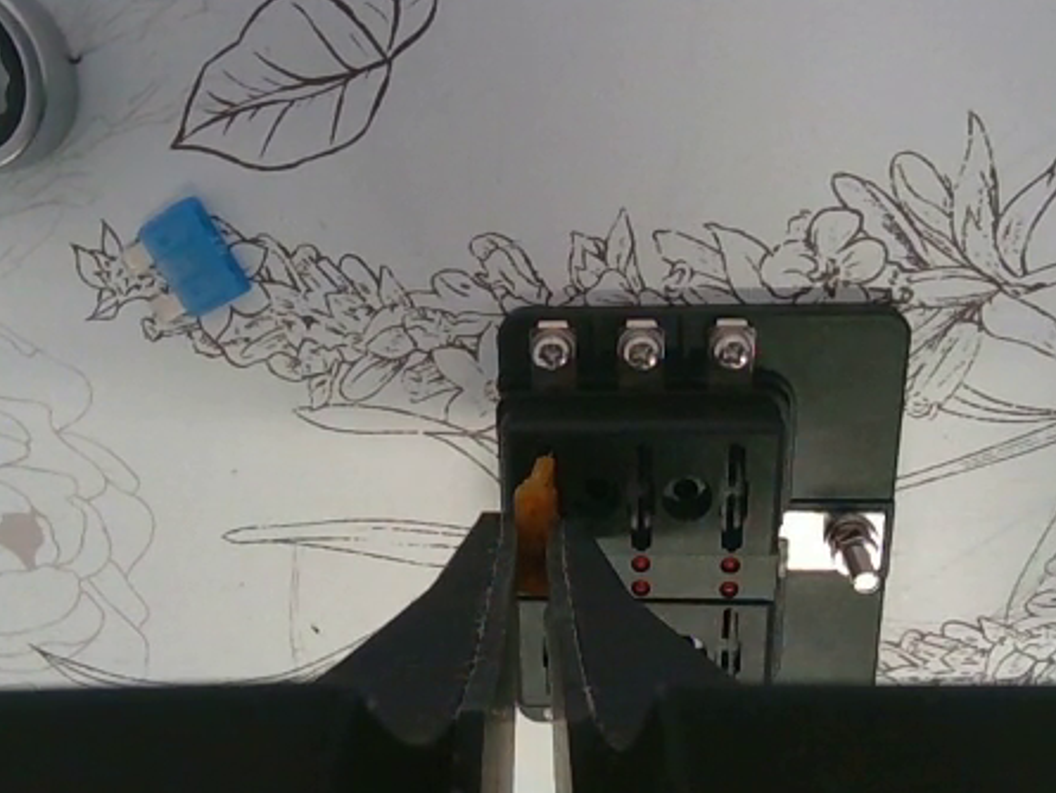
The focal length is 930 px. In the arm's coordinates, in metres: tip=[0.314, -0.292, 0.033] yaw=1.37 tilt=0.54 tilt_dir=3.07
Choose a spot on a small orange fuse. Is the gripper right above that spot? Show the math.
Small orange fuse: pixel (539, 499)
Spot straight below the gripper: (511, 512)
Offset right in the picture ≈ 0.006 m
Offset up in the picture ≈ 0.006 m
Picture right, in the arm's axes = (cos(yaw), sin(yaw)) = (cos(1.37), sin(1.37)) = (0.199, 0.980)
Picture up, in the arm's axes = (-sin(yaw), cos(yaw)) = (-0.980, 0.199)
Move = offset right · picture right + offset up · picture up = 0.006 · (0.199, 0.980) + 0.006 · (-0.980, 0.199) = (-0.005, 0.007) m
Target = tip + move = (0.314, -0.292) + (-0.005, 0.007) = (0.309, -0.285) m
Distance to move = √((-0.005)² + 0.007²) = 0.009 m
Lined up (within 0.02 m)? 0.009 < 0.02, so yes
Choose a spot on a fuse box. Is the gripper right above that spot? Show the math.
Fuse box: pixel (698, 473)
Spot straight below the gripper: (511, 512)
Offset right in the picture ≈ 0.031 m
Offset up in the picture ≈ 0.008 m
Picture right, in the arm's axes = (cos(yaw), sin(yaw)) = (cos(1.37), sin(1.37)) = (0.199, 0.980)
Picture up, in the arm's axes = (-sin(yaw), cos(yaw)) = (-0.980, 0.199)
Move = offset right · picture right + offset up · picture up = 0.031 · (0.199, 0.980) + 0.008 · (-0.980, 0.199) = (-0.002, 0.032) m
Target = tip + move = (0.314, -0.292) + (-0.002, 0.032) = (0.312, -0.260) m
Distance to move = √((-0.002)² + 0.032²) = 0.032 m
Lined up (within 0.02 m)? 0.032 ≥ 0.02, so no
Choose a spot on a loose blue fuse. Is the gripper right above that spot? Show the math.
Loose blue fuse: pixel (193, 255)
Spot straight below the gripper: (511, 512)
Offset right in the picture ≈ -0.058 m
Offset up in the picture ≈ 0.040 m
Picture right, in the arm's axes = (cos(yaw), sin(yaw)) = (cos(1.37), sin(1.37)) = (0.199, 0.980)
Picture up, in the arm's axes = (-sin(yaw), cos(yaw)) = (-0.980, 0.199)
Move = offset right · picture right + offset up · picture up = -0.058 · (0.199, 0.980) + 0.040 · (-0.980, 0.199) = (-0.051, -0.049) m
Target = tip + move = (0.314, -0.292) + (-0.051, -0.049) = (0.263, -0.341) m
Distance to move = √((-0.051)² + (-0.049)²) = 0.071 m
Lined up (within 0.02 m)? 0.071 ≥ 0.02, so no
